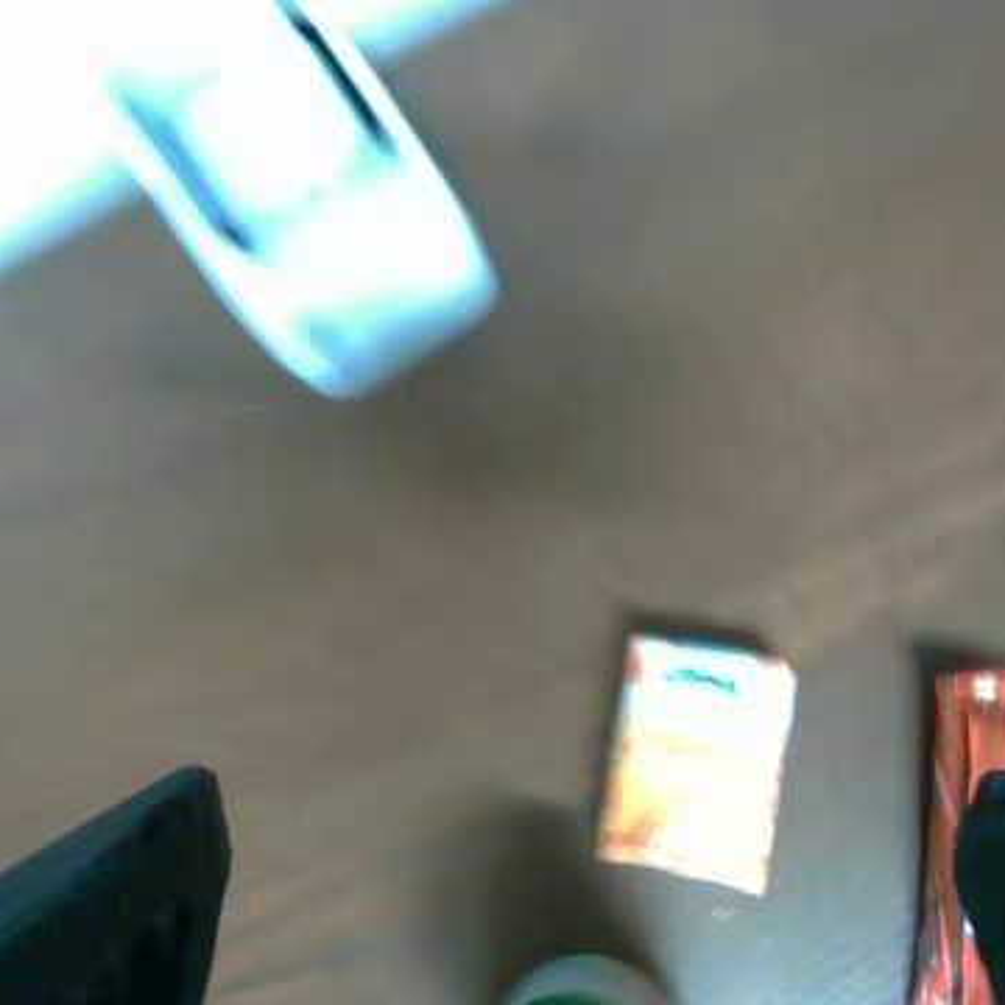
1. The orange-and-white wrapper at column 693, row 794 is fixed in place; which horizontal direction should the red-orange packet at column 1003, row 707 be shifted to reach it? Format: JSON
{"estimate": "left"}
2. Is the orange-and-white wrapper narrow enough for the jaws at an opening of 130 millimetres? Format: JSON
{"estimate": true}
